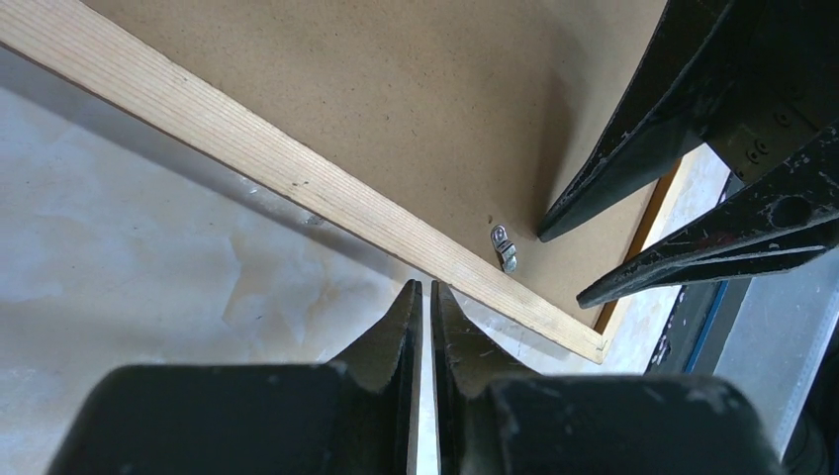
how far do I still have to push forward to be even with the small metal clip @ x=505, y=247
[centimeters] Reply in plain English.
The approach depth from the fingertips to the small metal clip @ x=505, y=247 is about 3.0 cm.

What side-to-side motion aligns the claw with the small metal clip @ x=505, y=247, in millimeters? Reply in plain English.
The side offset from the fingertips to the small metal clip @ x=505, y=247 works out to 33 mm right.

